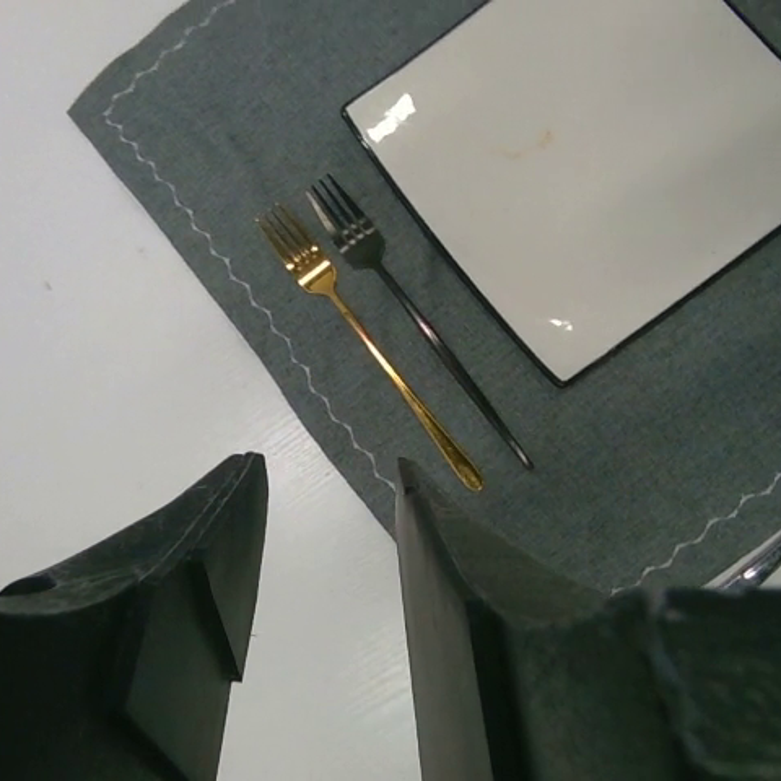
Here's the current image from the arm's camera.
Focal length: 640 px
[request] how far is the placemat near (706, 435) off the gripper centerline, left or right? No need to be exact.
[reply] Should be 21 centimetres right.
[request] Depth of the gold fork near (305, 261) from the viewer? No need to be exact.
[reply] The camera is 40 centimetres from the gold fork.
[request] please estimate depth for the placemat
No need to be exact.
[reply] It's 36 centimetres away.
